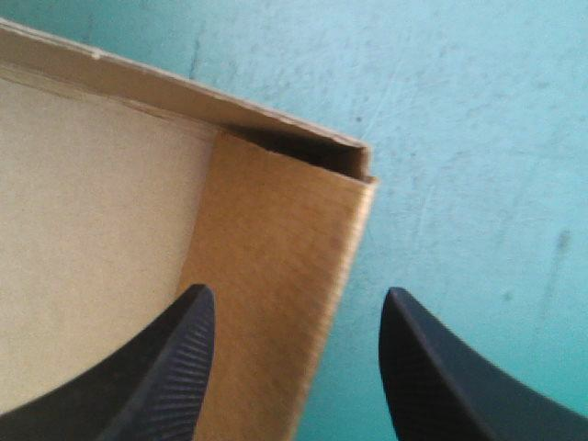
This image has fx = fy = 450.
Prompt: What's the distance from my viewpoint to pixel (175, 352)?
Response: It's roughly 8.6 cm from the lens.

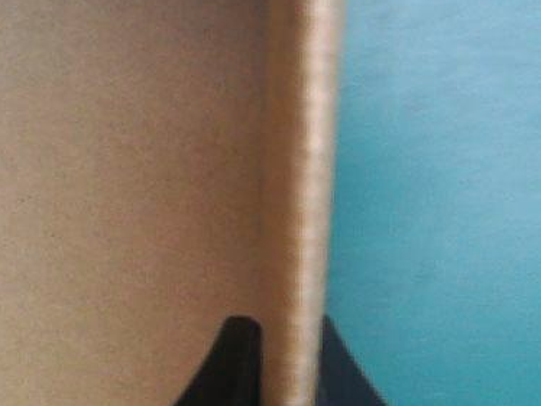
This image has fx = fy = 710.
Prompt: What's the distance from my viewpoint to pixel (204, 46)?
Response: It's roughly 15.6 cm from the lens.

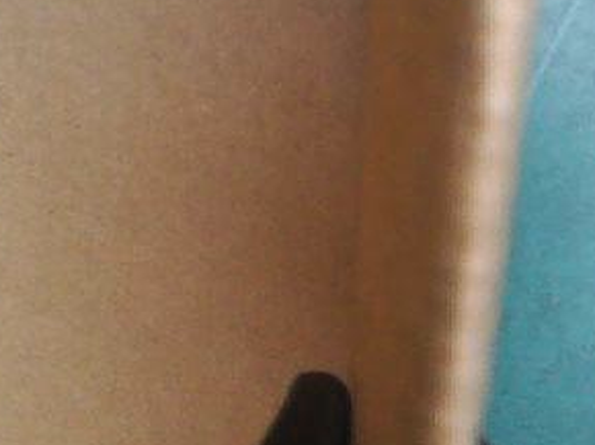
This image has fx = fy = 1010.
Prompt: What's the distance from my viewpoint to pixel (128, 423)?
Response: It's roughly 18.6 cm from the lens.

